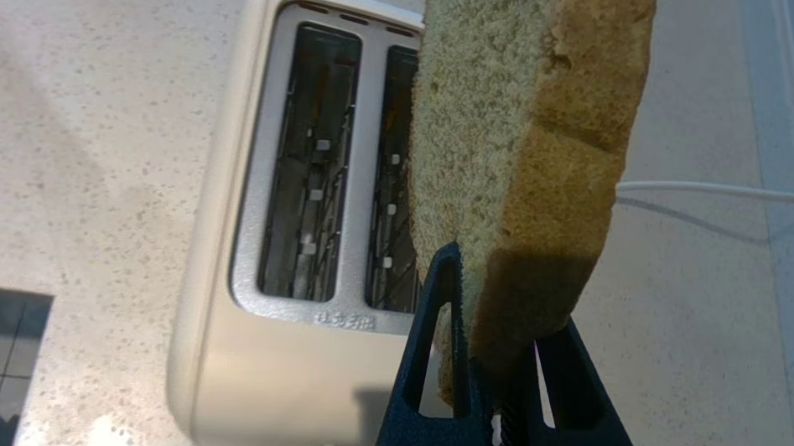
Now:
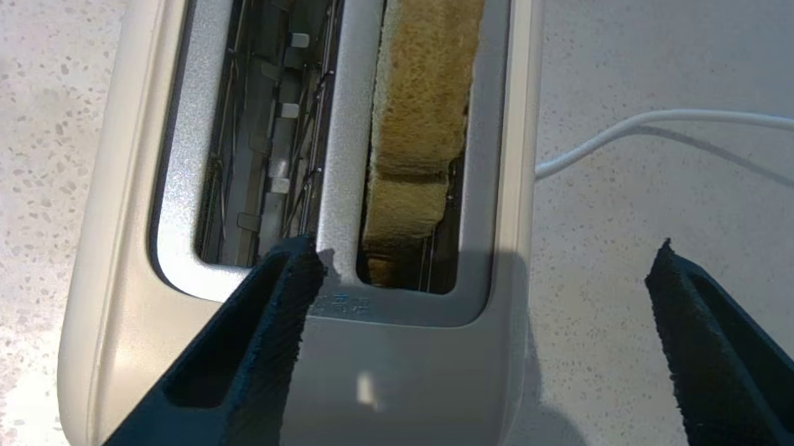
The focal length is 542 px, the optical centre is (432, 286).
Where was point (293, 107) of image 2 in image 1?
[318, 192]
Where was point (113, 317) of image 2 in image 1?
[208, 324]
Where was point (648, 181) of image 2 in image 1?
[615, 241]
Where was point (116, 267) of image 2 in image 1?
[209, 298]
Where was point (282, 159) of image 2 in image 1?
[309, 232]
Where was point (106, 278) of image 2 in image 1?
[204, 300]
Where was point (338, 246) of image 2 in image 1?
[352, 283]
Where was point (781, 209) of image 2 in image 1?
[739, 261]
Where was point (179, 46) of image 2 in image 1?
[248, 158]
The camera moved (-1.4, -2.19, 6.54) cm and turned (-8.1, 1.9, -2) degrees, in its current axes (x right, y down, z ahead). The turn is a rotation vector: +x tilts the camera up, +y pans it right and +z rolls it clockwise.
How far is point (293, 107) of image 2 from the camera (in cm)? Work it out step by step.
In image 1: (318, 192)
Lens distortion: small
With the camera's turn undone = (318, 192) rotated by (8.1, -1.9, 2) degrees = (299, 105)
Shift in x = 299 − 293 = 6 px, too small to triangulate
Depth by eye ≈ 20.6 cm
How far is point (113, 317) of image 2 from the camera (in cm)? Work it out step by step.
In image 1: (208, 324)
Lens distortion: small
With the camera's turn undone = (208, 324) rotated by (8.1, -1.9, 2) degrees = (187, 239)
Shift in y = 239 − 317 = -78 px
Pixels from centre = 239 − 286 = -47 px
Depth = (focal length × move down − pixels from centre × move ahead) ÷ shift = (542 × (-2.19) − (-47) × 6.54) ÷ (-78) = (-1186.98 − (-307.38)) ÷ (-78) = -879.6 ÷ (-78) = 11.3 cm
